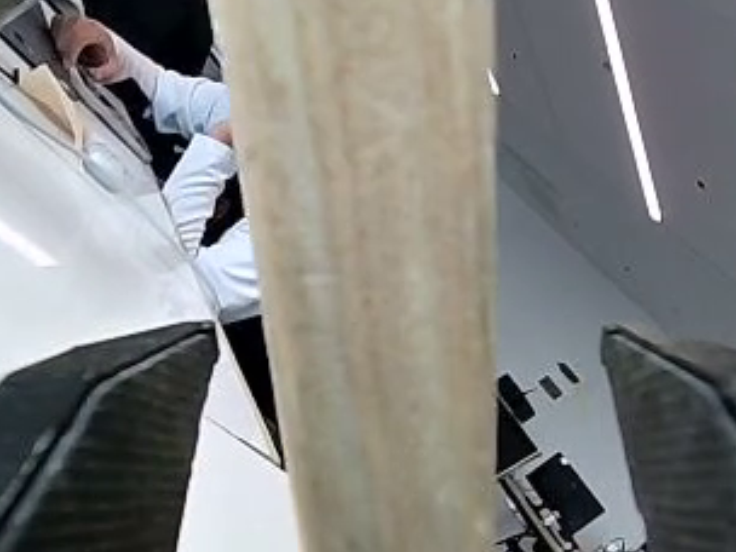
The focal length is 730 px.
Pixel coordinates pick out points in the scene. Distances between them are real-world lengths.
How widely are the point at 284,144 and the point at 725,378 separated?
52mm

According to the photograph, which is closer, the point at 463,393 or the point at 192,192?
the point at 463,393

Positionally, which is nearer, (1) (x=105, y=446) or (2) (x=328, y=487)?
(1) (x=105, y=446)

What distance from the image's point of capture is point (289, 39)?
0.258 ft

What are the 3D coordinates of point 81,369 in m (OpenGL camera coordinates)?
(-0.030, -0.010, -0.077)

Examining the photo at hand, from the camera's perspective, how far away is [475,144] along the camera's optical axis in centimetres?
8.6

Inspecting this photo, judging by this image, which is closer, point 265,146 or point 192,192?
point 265,146

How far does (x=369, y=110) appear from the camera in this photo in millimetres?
82

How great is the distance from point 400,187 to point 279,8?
23 millimetres

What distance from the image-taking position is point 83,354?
8.2 centimetres

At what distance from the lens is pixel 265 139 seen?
82mm

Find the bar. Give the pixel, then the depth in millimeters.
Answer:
[364, 269], 85 millimeters

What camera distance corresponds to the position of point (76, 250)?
2.043 ft

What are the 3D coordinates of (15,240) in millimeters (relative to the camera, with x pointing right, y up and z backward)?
(-249, 24, -532)

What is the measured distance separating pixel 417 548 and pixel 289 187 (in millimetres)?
49

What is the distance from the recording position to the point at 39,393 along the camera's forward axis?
0.07 metres

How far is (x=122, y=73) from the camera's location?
119.2cm
